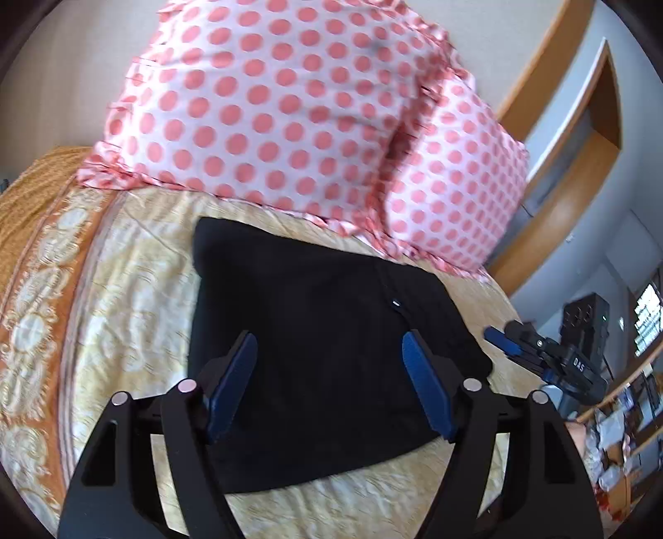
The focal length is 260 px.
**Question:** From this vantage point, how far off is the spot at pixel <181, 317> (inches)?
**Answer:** around 7.5 in

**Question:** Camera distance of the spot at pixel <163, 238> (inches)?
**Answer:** around 9.1 in

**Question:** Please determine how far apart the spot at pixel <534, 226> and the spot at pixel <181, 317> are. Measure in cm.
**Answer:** around 204.1 cm

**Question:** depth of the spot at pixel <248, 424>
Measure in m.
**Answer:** around 0.152 m

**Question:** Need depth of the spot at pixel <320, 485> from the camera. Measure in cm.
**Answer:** around 14.3 cm

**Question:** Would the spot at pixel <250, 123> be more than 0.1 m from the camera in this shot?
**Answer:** yes

